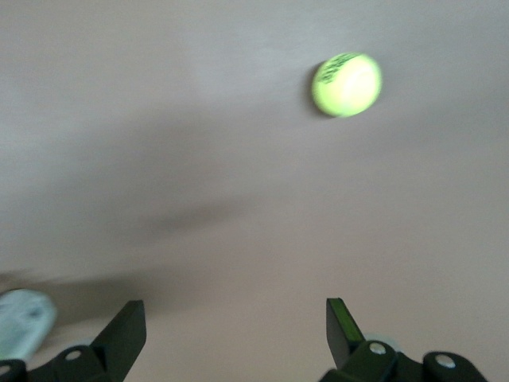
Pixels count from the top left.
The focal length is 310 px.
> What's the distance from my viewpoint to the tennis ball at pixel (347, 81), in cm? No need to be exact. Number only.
32
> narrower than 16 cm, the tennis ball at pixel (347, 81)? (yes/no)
yes
